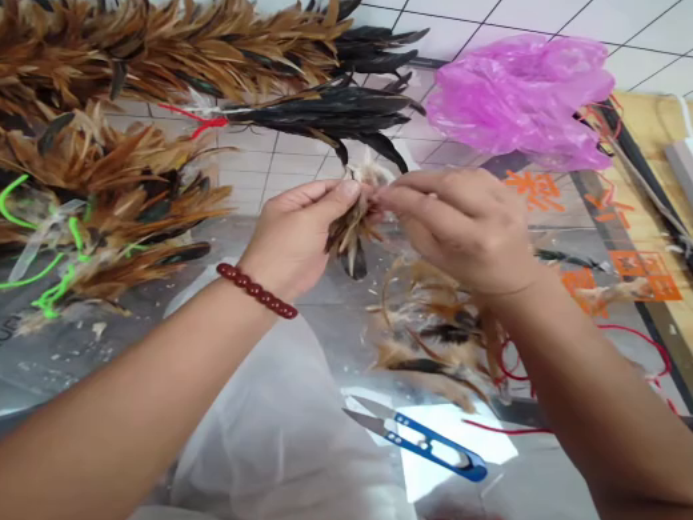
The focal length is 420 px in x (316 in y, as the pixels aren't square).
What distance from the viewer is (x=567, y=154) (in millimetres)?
427

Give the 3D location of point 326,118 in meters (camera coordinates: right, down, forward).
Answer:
(-0.017, -0.161, 0.338)

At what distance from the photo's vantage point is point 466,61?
41.1 cm

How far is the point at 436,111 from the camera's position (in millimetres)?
413

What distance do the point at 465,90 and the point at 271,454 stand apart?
0.476 m

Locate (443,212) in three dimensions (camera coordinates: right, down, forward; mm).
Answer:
(56, -37, 242)

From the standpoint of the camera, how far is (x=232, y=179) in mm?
834

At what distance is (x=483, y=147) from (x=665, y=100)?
0.404 m

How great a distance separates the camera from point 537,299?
0.288m

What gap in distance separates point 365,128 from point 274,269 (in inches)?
8.08

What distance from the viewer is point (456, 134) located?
0.423 metres

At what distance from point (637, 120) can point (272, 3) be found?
1.788ft

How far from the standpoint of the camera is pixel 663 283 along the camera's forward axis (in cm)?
44.3

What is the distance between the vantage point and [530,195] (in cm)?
43.4

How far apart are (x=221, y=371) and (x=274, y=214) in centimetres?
12.8

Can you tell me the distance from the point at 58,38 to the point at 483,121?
38.8cm

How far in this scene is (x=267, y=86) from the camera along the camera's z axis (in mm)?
374

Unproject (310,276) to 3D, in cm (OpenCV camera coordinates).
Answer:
(-2.5, 1.3, 29.6)
